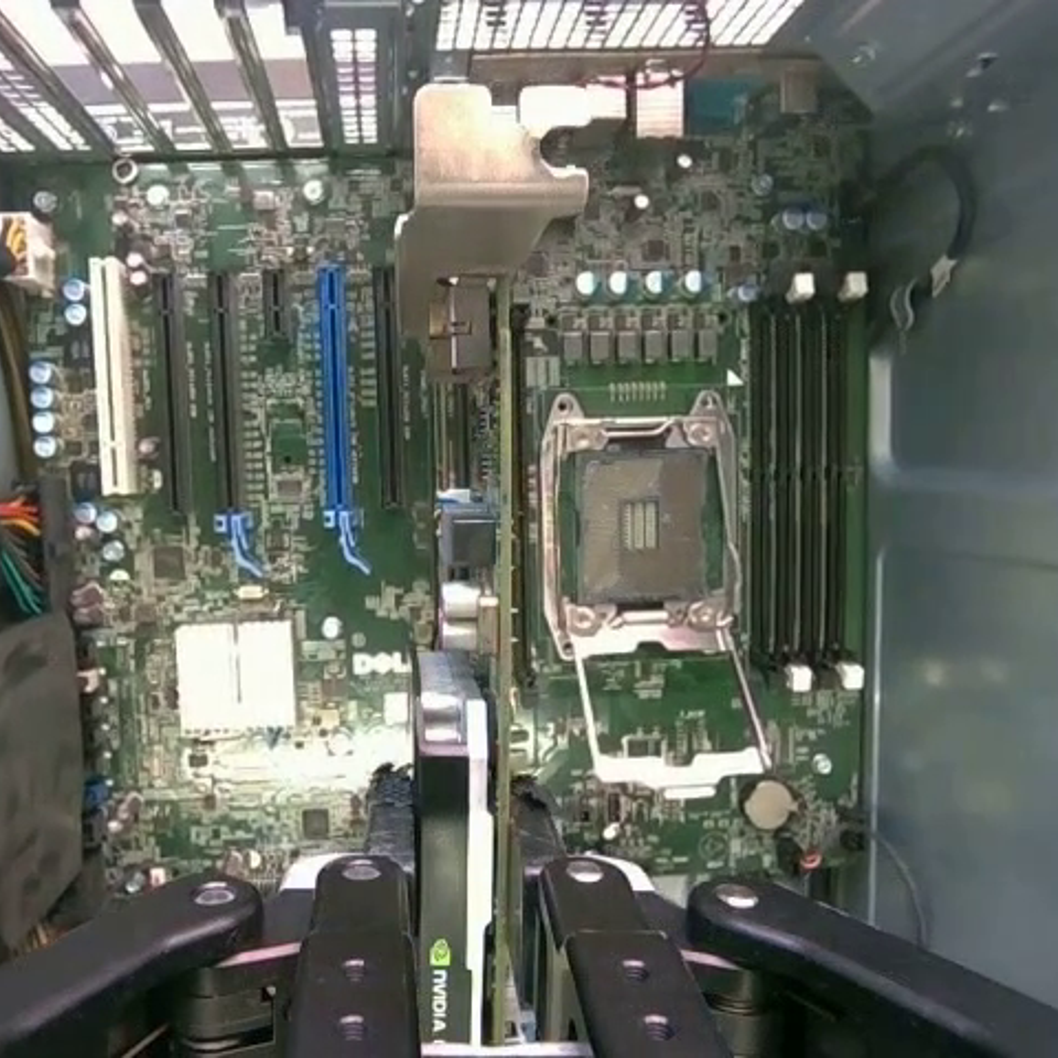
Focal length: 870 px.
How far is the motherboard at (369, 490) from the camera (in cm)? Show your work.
True size: about 30.7 cm
Opposite edges: (76, 499), (860, 475)
Size in pixels = sqrt((860 - 76)^2 + (499 - 475)^2) = 784 px
Distance from the camera = focal length * true size / size in pixels = 870 * 30.7 / 784 = 34.1 cm
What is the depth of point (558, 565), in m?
0.339
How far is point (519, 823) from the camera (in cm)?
13.2
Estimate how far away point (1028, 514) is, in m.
0.259
